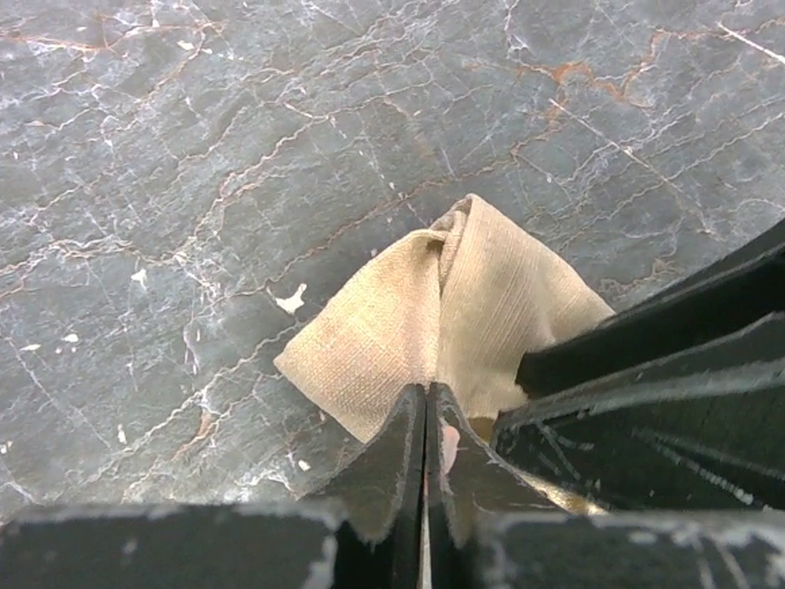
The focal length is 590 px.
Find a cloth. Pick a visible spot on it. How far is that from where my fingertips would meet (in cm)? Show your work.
Where the fingertips would meet: pixel (427, 399), depth ≈ 14.9 cm
Cloth: pixel (466, 296), depth ≈ 16.9 cm
Ahead = object depth − fingertip depth = 16.9 − 14.9 = 2.0 cm
Right of the fingertips ≈ 1.1 cm
Down from the fingertips ≈ -2.7 cm
Distance = √(ahead² + right² + down²) = √(2.0² + 1.1² + (-2.7)²) = 3.5 cm
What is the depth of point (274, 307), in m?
0.186
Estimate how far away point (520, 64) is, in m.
0.219
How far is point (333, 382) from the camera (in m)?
0.163
